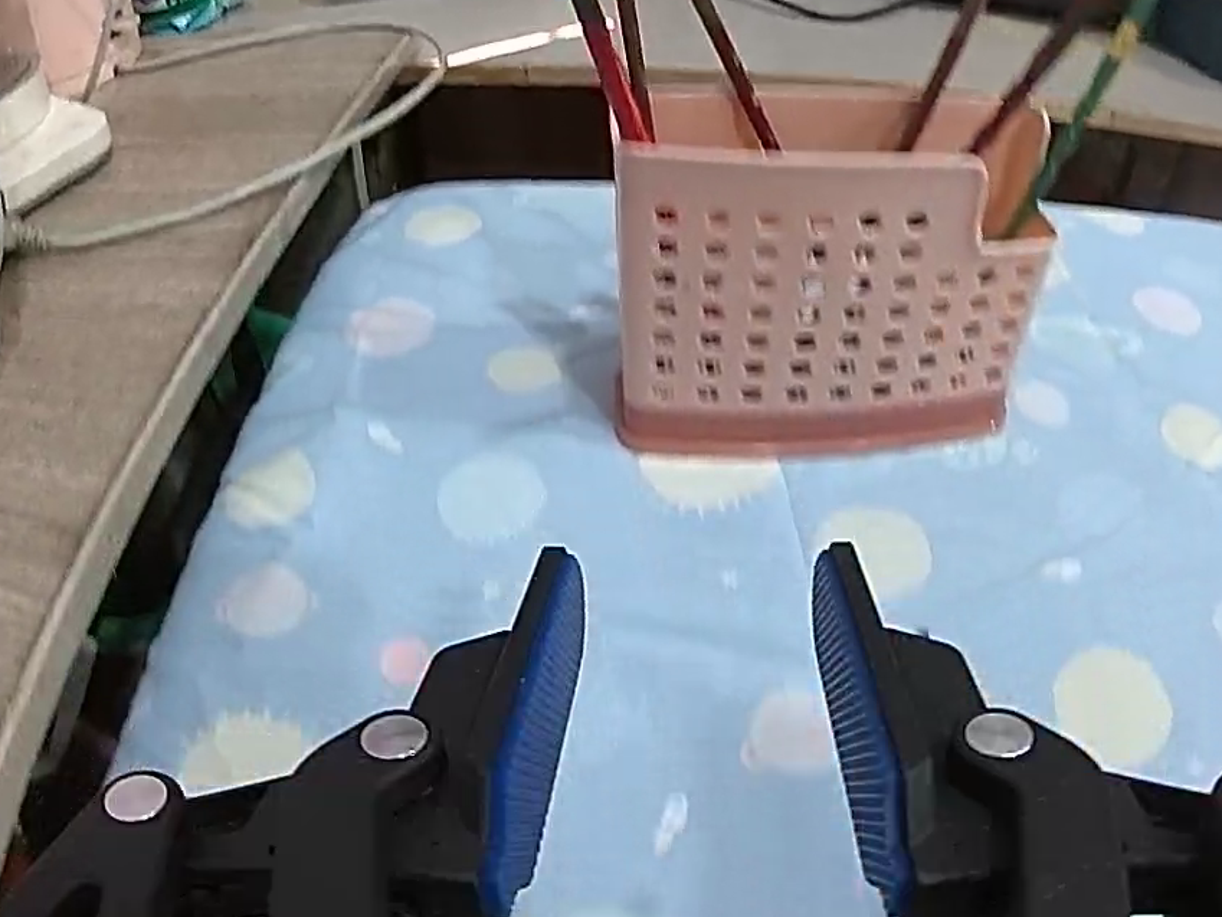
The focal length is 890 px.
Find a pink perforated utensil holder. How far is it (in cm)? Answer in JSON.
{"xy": [816, 295], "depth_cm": 34.4}
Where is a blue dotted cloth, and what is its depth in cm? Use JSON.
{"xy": [1215, 543], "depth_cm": 35.1}
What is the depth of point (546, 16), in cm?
72.1
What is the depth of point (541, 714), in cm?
9.3
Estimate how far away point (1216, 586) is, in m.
0.333
